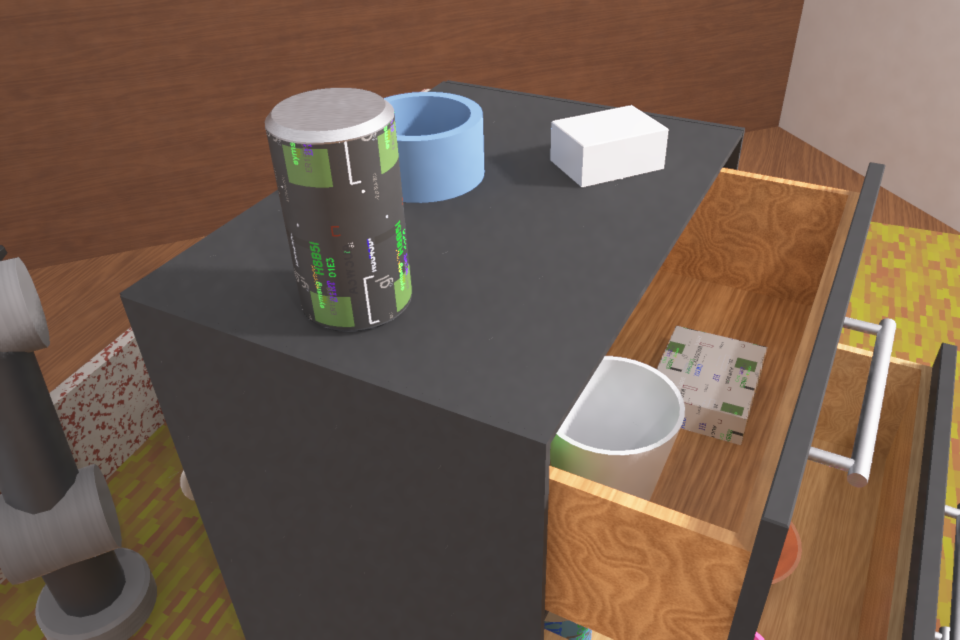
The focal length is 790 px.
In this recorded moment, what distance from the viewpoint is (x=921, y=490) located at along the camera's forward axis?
1.868ft

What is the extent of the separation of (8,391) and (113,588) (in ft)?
0.78

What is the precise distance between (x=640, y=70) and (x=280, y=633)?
309.7cm

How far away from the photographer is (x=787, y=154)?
351.9 cm

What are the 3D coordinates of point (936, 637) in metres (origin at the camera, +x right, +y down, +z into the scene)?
(0.399, 0.278, 0.692)

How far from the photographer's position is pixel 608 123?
23.60 inches

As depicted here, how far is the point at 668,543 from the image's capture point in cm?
39.0

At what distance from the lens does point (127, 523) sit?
3.020 ft

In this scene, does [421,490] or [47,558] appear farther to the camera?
[47,558]

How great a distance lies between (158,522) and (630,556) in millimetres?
692

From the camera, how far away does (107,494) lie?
0.78 m

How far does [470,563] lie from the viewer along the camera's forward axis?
46.7 cm

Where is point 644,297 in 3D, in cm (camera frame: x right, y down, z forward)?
(15.1, -2.1, 72.5)

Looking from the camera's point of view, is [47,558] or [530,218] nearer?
[530,218]

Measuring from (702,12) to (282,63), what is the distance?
1.73 m

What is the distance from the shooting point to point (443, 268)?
505 millimetres

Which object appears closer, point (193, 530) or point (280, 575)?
point (280, 575)
